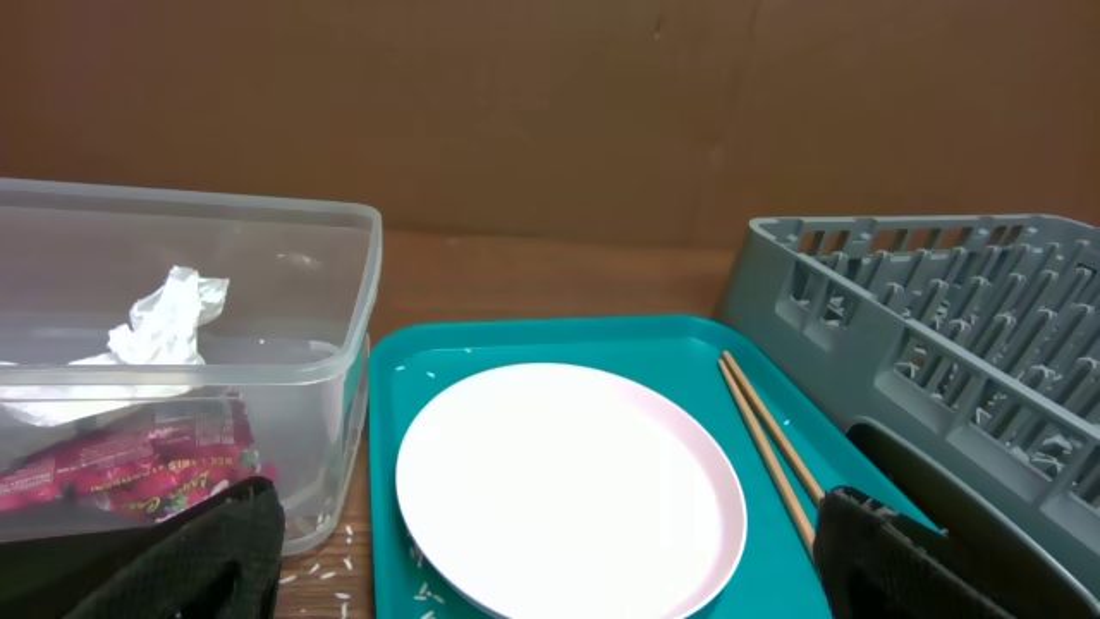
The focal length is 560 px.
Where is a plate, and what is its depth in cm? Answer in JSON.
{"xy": [571, 499], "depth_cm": 30.3}
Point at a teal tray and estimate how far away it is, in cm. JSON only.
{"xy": [662, 349], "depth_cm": 45.7}
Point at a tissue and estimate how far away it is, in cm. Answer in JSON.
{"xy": [155, 341], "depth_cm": 30.1}
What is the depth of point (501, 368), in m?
0.367
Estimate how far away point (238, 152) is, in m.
0.539
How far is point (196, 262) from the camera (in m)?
0.355
